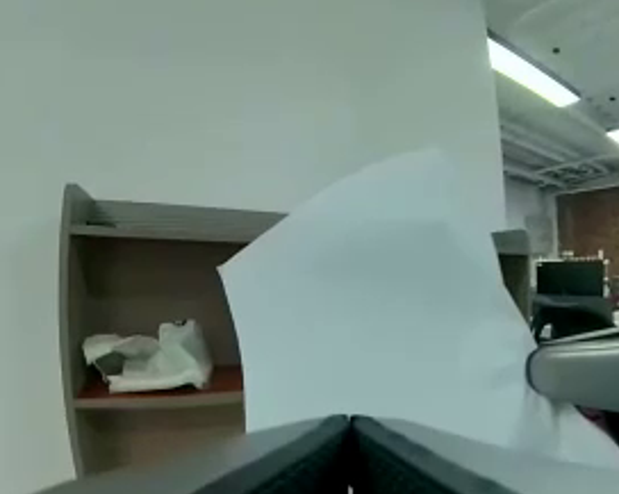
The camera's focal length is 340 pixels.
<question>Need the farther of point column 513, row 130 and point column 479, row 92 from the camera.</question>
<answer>point column 513, row 130</answer>
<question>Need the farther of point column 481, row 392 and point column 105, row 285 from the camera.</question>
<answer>point column 105, row 285</answer>
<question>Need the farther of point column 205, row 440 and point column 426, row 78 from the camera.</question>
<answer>point column 426, row 78</answer>
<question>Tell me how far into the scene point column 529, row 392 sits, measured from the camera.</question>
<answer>roughly 5.7 in</answer>
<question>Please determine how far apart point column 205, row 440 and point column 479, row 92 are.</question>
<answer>roughly 43.0 in</answer>
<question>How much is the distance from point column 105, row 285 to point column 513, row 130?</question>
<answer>roughly 160.4 in</answer>
